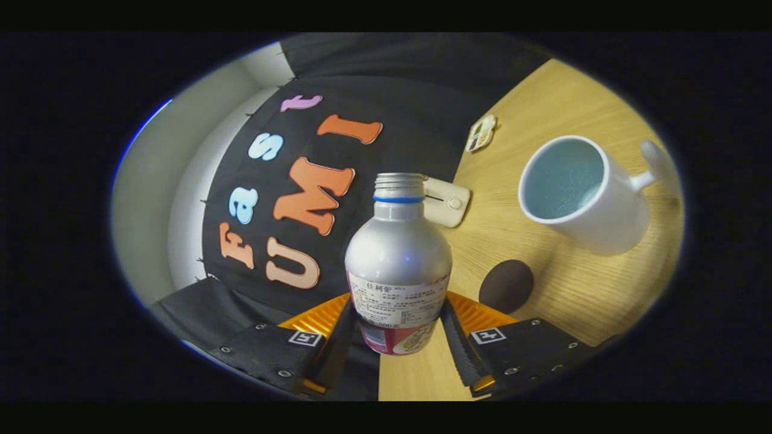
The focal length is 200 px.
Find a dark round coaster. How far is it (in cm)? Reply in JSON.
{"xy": [506, 286], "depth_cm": 23.1}
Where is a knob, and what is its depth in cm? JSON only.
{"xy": [453, 204], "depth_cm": 44.9}
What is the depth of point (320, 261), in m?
0.834
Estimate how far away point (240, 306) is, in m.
0.790
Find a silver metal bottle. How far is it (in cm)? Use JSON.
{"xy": [398, 253], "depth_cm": 9.7}
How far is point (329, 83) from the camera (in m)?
0.683
